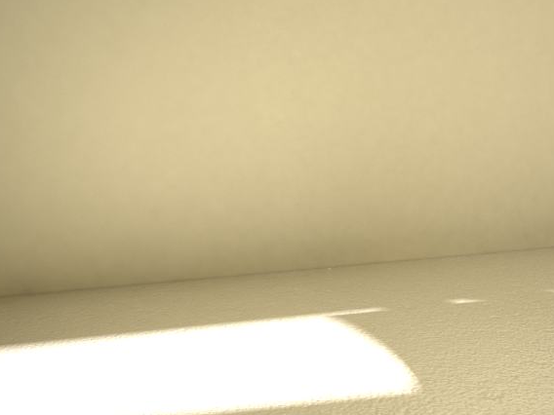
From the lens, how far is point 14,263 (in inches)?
222

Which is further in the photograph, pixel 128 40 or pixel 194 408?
pixel 128 40

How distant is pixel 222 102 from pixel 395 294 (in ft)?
5.63

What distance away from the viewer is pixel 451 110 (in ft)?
18.9

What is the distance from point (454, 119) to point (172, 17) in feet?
6.43

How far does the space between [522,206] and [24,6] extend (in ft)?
11.5

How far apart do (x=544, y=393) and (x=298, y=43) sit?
3.13 meters

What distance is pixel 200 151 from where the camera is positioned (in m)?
5.65

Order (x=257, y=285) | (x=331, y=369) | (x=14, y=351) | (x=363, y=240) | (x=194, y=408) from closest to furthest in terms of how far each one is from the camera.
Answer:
(x=194, y=408) < (x=331, y=369) < (x=14, y=351) < (x=257, y=285) < (x=363, y=240)

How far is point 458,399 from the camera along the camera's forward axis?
10.4ft

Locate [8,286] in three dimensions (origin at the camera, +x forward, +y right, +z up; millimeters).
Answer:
(5645, -1727, -514)

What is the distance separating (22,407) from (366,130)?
3054 millimetres

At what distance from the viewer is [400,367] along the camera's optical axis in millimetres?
3596

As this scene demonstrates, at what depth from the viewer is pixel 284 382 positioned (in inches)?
139

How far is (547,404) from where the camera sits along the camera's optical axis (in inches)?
120

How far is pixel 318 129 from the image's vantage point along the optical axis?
5.69 metres

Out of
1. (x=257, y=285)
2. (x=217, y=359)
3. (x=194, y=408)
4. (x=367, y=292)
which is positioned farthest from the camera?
(x=257, y=285)

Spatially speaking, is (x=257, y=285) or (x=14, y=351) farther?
(x=257, y=285)

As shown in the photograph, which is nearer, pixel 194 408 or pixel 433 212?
pixel 194 408

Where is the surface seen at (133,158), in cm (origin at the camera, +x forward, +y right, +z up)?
(562, -92, 31)

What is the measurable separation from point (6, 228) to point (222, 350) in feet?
7.20

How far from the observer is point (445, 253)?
19.3 feet

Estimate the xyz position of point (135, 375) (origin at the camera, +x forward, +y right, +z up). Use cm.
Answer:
(378, -62, -73)
